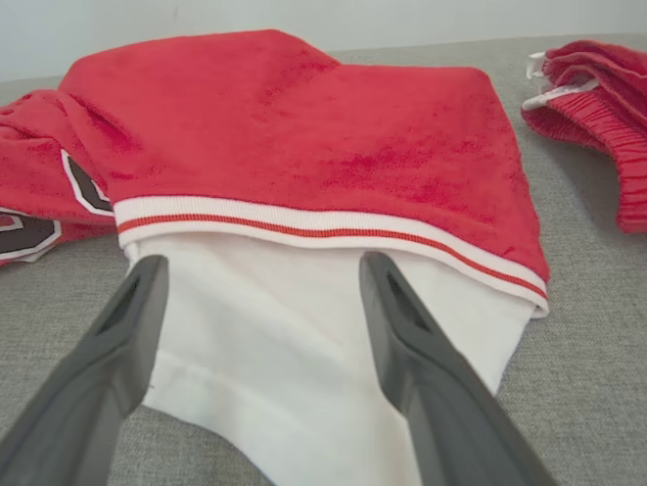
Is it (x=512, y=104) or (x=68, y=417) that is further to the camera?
(x=512, y=104)

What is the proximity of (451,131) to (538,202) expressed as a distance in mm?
58

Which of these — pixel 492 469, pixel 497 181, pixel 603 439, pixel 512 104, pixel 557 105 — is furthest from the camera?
pixel 512 104

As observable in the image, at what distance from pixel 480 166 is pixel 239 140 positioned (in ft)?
0.323

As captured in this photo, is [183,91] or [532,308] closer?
[532,308]

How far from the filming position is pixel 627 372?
0.165 meters

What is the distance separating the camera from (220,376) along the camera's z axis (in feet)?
0.527

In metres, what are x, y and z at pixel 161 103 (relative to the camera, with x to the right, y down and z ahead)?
(-0.068, -0.059, 0.196)

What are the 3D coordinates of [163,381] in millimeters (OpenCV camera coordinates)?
(-55, 48, 160)

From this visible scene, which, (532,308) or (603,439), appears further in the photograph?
(532,308)

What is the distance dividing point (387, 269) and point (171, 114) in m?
0.130

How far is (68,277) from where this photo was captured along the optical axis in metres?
0.201

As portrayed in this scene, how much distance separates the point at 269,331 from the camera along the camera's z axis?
0.158 m

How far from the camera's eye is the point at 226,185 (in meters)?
0.178

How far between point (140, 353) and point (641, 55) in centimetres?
22.3

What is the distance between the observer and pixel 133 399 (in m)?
0.086

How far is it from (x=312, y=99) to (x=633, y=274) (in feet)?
0.485

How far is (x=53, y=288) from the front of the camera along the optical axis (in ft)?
0.645

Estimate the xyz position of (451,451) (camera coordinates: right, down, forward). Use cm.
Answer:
(1.8, 3.0, 7.0)

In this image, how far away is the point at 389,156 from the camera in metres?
0.196

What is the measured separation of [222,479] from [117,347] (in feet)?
0.265

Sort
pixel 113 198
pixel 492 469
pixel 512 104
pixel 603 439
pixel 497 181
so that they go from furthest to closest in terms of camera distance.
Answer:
pixel 512 104
pixel 497 181
pixel 113 198
pixel 603 439
pixel 492 469

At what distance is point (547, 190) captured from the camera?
0.234 m
